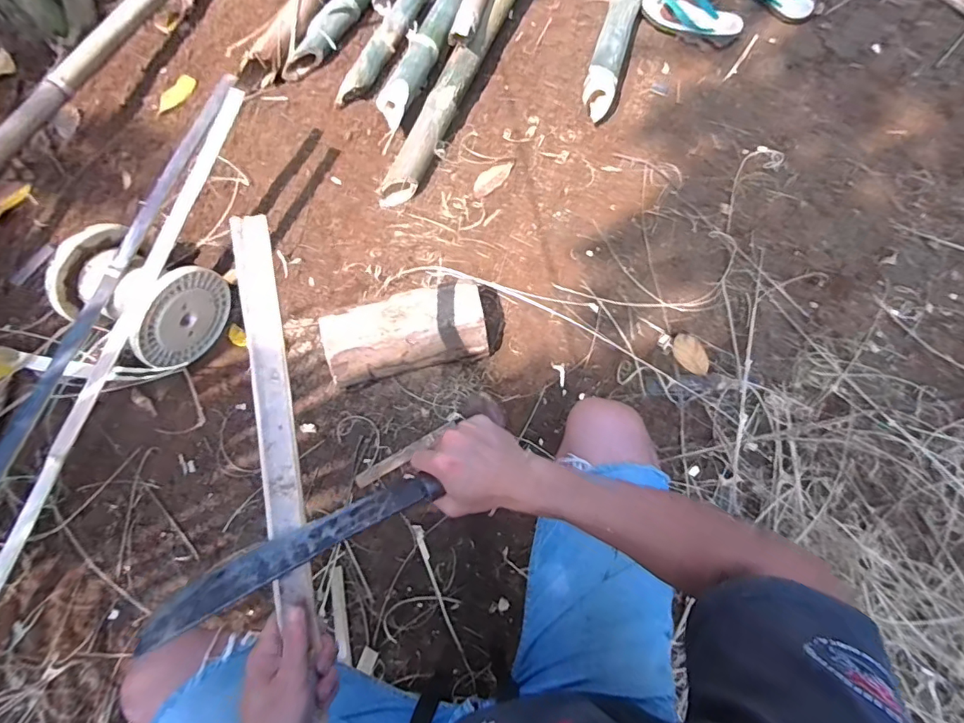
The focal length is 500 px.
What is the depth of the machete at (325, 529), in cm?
48.1
